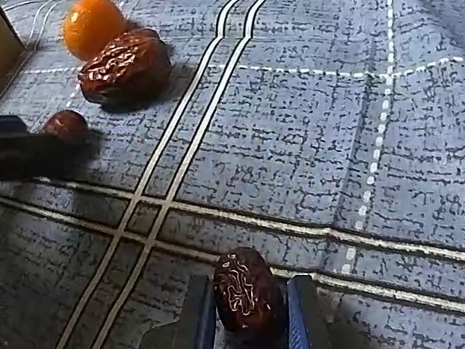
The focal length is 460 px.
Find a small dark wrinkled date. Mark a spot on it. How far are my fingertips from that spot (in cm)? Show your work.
Where the fingertips would meet: at (247, 297), depth ≈ 12.9 cm
Small dark wrinkled date: at (250, 303), depth ≈ 11.4 cm
Forward = object depth - fingertip depth = 11.4 - 12.9 = -1.5 cm
Right of the fingertips ≈ 0.0 cm
Down from the fingertips ≈ -0.2 cm
Total distance = sqrt(forward^2 + right^2 + down^2) = sqrt((-1.5)^2 + 0.0^2 + (-0.2)^2) = 1.5 cm
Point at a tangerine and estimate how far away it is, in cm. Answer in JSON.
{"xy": [92, 23], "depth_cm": 21.1}
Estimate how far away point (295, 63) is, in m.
0.18
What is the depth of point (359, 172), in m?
0.15
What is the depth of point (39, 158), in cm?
17.1
